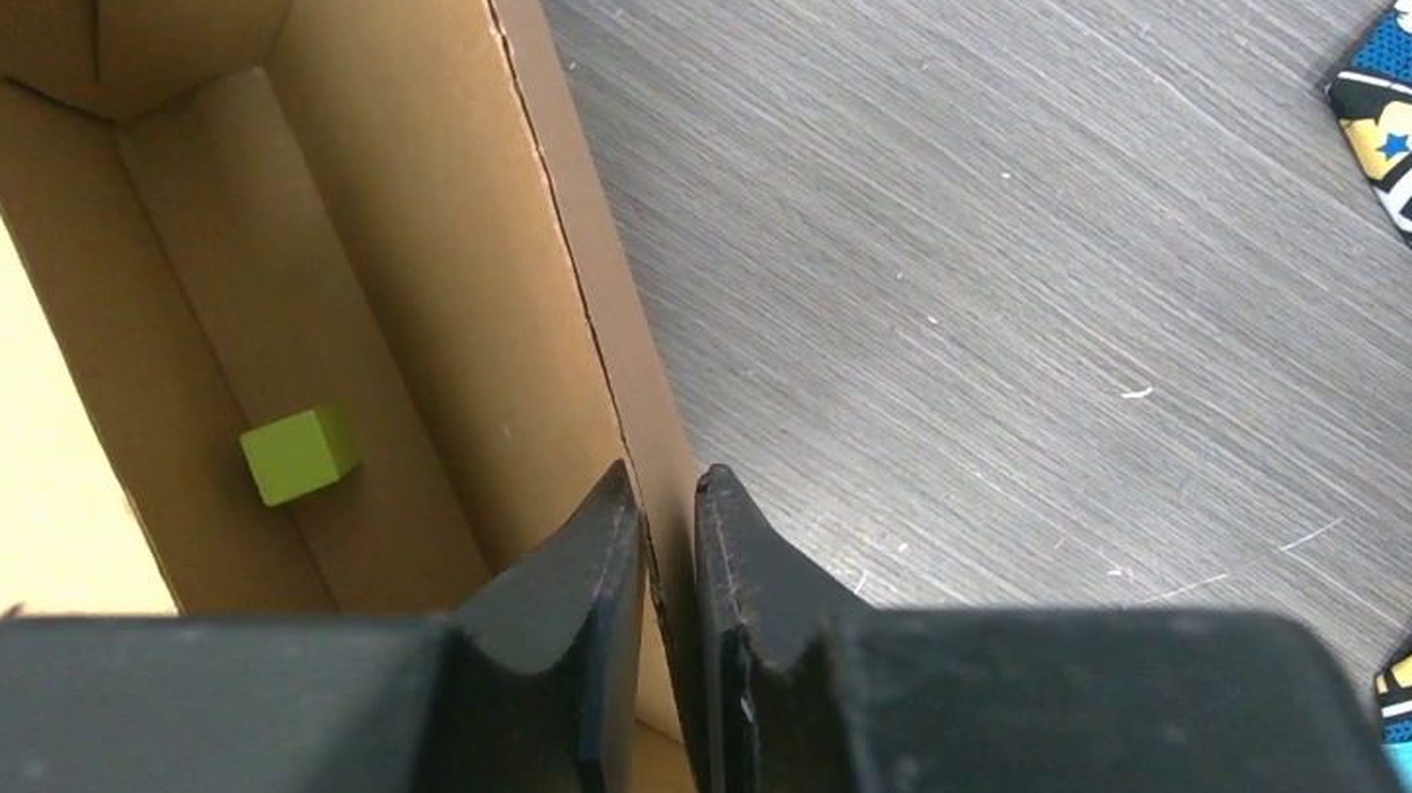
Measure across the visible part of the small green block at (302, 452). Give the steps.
Real size ~ 2.6 cm
Edge pixels: (289, 417), (317, 490)
Size in pixels = sqrt((317 - 289)**2 + (490 - 417)**2) = 78 px
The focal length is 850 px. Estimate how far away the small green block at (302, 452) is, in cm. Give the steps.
Depth = focal length * real size / size in pixels = 850 * 2.6 / 78 = 28.3 cm
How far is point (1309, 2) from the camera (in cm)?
33.1
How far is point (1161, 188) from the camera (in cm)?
33.3
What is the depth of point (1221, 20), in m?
0.331
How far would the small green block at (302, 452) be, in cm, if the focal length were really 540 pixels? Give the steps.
Depth = focal length * real size / size in pixels = 540 * 2.6 / 78 = 18.0 cm
